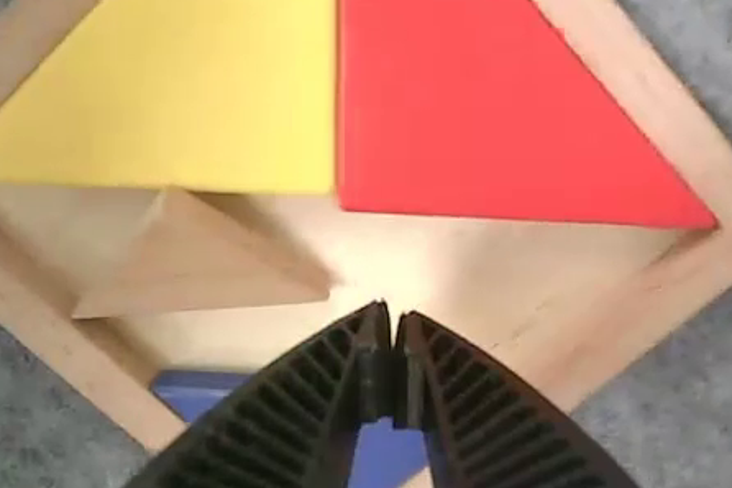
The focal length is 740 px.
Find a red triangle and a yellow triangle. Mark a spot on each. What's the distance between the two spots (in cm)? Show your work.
Red triangle: pixel (475, 117), depth ~ 13.4 cm
Yellow triangle: pixel (194, 81), depth ~ 13.0 cm
Offset in the image plane ~ 5.0 cm
Depth offset = 13.4 - 13.0 = 0.4 cm
Distance = sqrt(offset in the image plane**2 + depth offset**2) = sqrt(5.0**2 + 0.4**2) = 5.0 cm
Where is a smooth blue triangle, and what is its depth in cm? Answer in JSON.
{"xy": [391, 457], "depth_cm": 15.6}
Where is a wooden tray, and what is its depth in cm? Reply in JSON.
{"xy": [570, 303], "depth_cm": 14.8}
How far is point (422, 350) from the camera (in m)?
0.12
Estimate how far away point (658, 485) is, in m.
0.16
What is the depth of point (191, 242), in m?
0.14
